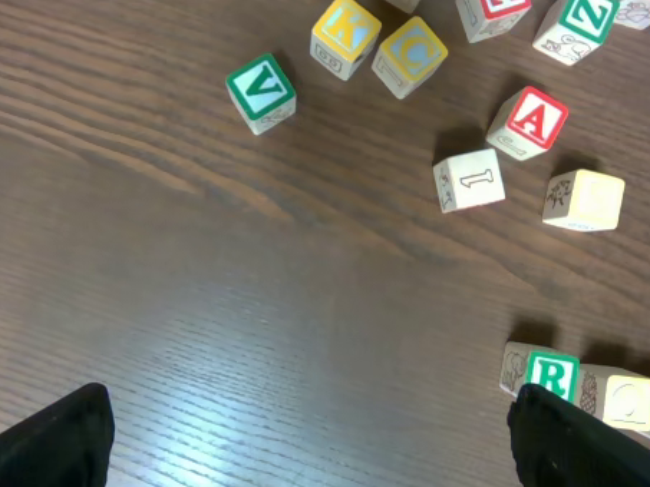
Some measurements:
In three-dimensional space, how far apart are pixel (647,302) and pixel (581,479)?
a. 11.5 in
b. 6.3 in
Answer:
a
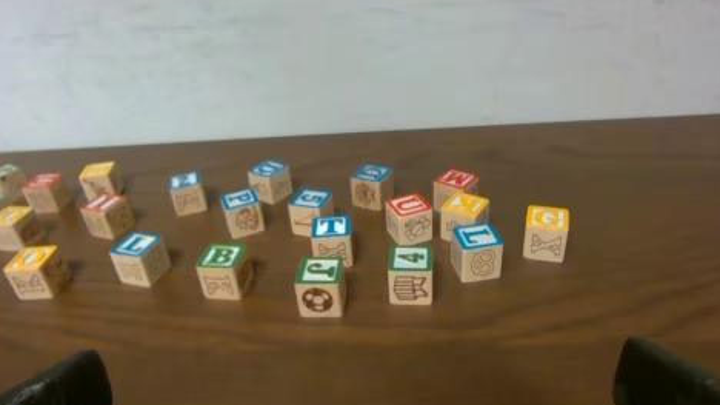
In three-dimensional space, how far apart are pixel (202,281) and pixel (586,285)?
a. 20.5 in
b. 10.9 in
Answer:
b
